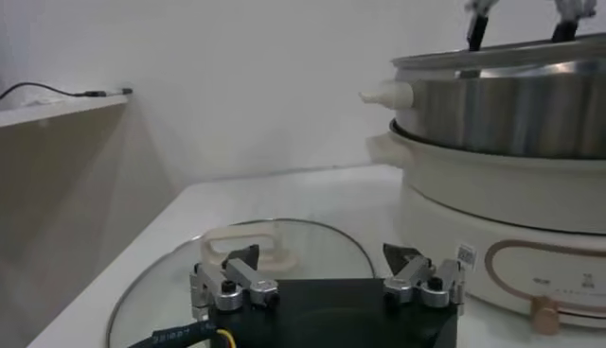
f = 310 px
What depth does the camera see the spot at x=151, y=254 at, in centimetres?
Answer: That's 43.9 centimetres.
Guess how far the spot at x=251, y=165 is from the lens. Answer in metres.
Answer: Maybe 0.703 metres.
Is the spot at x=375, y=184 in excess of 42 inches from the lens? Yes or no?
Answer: no
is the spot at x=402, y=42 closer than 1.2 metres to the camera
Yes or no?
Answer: yes
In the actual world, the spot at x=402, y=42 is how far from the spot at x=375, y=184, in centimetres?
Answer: Estimated: 28.4 centimetres.
